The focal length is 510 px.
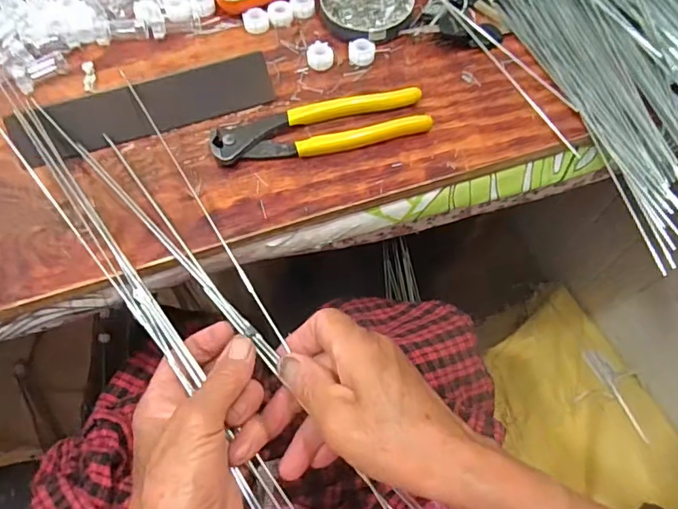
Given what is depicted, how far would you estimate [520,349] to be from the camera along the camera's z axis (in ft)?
3.108

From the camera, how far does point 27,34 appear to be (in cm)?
42.0

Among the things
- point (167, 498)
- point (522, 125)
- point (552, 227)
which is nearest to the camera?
point (167, 498)

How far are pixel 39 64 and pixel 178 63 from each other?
0.108 m

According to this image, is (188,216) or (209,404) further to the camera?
(188,216)

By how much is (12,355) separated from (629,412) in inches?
45.23

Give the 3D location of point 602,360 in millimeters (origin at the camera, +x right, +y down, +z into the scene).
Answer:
(502, 201, 975)

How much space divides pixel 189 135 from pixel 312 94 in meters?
0.104

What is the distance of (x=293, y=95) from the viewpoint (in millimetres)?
415

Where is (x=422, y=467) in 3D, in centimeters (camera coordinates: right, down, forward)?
(4.2, 10.7, 25.8)

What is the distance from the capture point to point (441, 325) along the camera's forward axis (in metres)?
0.515

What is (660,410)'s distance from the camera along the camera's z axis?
2.967 feet

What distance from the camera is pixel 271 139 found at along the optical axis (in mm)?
389

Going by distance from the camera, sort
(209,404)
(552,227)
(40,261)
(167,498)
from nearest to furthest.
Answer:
1. (167,498)
2. (209,404)
3. (40,261)
4. (552,227)

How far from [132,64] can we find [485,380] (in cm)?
43.1

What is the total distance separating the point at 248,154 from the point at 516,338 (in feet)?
2.483

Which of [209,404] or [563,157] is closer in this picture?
[209,404]

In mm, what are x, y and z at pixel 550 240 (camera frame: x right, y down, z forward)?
(453, -30, 1097)

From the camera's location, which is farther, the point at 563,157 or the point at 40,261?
the point at 563,157

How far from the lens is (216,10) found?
449mm

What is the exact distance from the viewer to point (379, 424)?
264 mm

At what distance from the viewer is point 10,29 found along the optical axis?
1.378 ft

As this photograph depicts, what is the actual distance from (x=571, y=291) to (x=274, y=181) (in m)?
0.887
